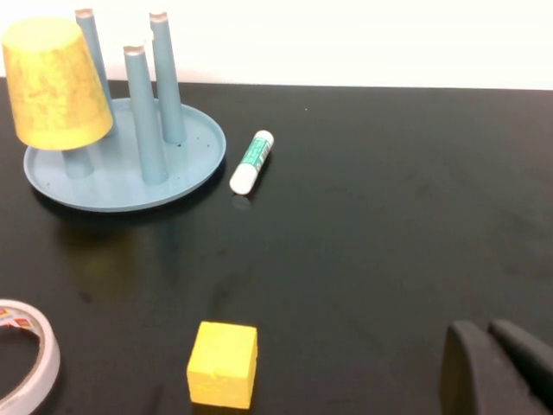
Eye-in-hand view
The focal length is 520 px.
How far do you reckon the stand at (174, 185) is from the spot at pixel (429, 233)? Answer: 23.4 centimetres
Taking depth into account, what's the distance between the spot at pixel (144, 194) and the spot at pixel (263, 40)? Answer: 29.4 centimetres
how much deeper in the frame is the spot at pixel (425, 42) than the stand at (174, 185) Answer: 17.0 centimetres
